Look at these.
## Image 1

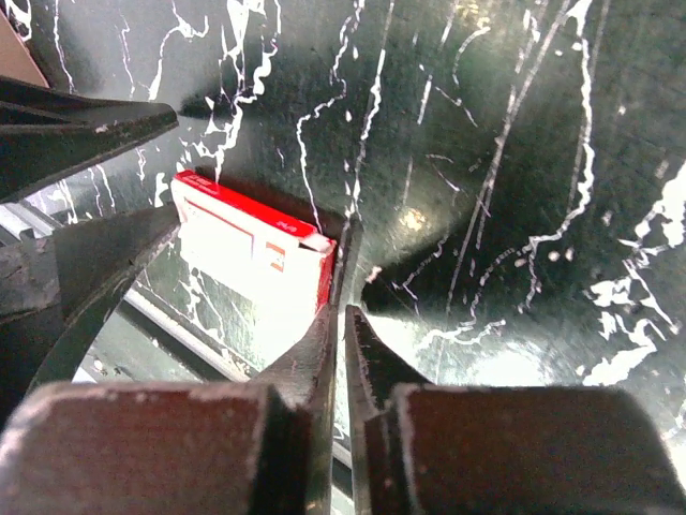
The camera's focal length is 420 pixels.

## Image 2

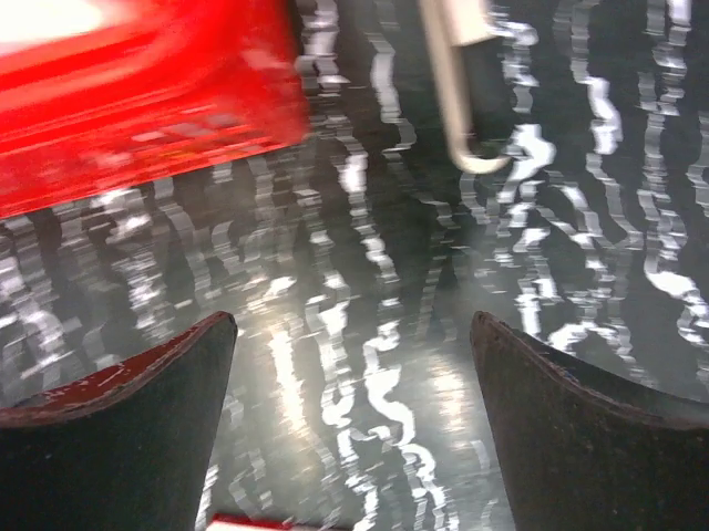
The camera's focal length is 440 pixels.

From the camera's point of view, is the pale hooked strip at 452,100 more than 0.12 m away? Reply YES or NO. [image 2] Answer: YES
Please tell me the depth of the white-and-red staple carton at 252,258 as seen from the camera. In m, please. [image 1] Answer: 0.160
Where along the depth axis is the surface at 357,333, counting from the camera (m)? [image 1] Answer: 0.114
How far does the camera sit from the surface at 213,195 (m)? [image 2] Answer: 0.334
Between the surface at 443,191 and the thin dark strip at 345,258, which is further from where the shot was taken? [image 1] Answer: thin dark strip at 345,258
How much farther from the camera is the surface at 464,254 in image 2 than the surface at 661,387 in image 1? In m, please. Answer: 0.215
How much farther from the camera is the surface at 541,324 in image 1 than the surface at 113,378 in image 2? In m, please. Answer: 0.027
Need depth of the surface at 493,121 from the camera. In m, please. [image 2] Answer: 0.256
